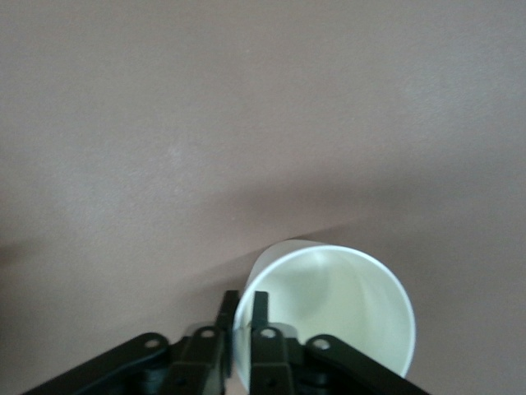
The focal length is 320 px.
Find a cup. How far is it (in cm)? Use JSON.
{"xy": [325, 288], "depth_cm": 21.4}
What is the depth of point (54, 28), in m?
0.20
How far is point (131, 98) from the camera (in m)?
0.21
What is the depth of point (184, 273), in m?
0.21
